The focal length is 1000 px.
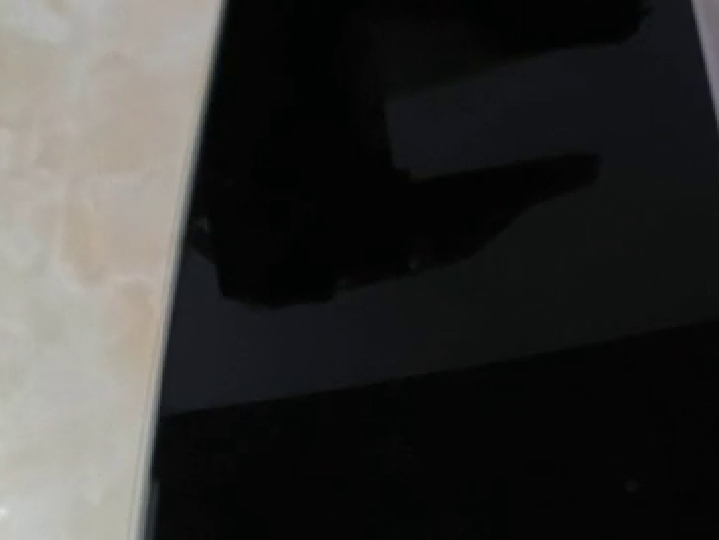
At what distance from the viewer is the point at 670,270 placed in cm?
11.5

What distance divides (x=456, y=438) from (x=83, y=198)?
0.082 meters

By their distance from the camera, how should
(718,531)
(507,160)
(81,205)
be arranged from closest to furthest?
(718,531)
(507,160)
(81,205)

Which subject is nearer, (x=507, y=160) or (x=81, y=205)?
(x=507, y=160)

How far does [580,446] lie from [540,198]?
0.107 feet

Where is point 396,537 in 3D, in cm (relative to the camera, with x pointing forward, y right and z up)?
(10.3, 0.4, -2.8)

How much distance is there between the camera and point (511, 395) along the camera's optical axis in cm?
11.0

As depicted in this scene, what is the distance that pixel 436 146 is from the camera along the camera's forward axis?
12.8cm

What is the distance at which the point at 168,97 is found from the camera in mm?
169

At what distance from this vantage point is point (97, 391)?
0.479 ft

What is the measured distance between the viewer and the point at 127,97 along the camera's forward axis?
6.69 inches

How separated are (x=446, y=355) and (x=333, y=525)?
2.3 cm

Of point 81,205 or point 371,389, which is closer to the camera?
point 371,389

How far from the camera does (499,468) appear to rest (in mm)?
106

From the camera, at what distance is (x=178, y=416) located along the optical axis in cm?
11.3

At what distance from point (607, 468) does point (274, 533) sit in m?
0.036

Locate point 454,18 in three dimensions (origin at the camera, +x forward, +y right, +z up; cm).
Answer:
(14.0, 1.3, 3.6)

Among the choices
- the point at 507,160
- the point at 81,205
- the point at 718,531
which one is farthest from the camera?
the point at 81,205

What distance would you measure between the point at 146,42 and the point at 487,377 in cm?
9.7

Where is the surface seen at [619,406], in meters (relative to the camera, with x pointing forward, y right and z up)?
(0.107, 0.028, -0.015)

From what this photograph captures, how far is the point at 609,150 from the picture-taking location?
12.5cm

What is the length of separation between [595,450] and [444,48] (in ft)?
0.199

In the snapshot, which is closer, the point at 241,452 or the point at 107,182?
the point at 241,452
